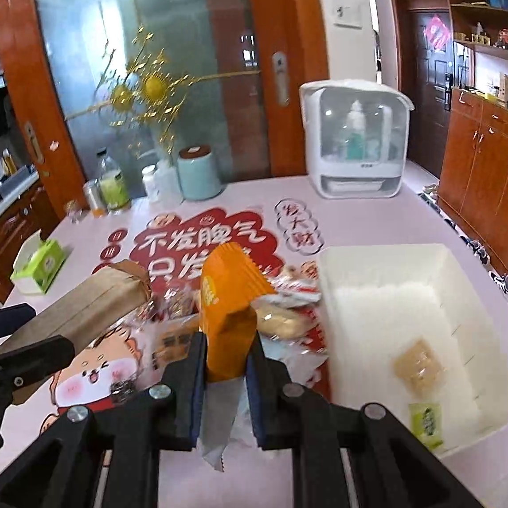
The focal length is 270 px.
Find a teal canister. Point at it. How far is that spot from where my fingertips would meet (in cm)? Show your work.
Where the fingertips would meet: at (226, 342), depth ≈ 12.9 cm
Teal canister: at (200, 181), depth ≈ 67.7 cm
Ahead = object depth − fingertip depth = 67.7 − 12.9 = 54.8 cm
Right of the fingertips ≈ -6.3 cm
Down from the fingertips ≈ -26.0 cm
Straight-line distance = √(ahead² + right² + down²) = √(54.8² + (-6.3)² + (-26.0)²) = 61.0 cm
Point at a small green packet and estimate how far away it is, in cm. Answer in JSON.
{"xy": [426, 417], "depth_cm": 22.8}
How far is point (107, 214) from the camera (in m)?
0.755
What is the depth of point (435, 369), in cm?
26.1
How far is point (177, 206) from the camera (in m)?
0.711
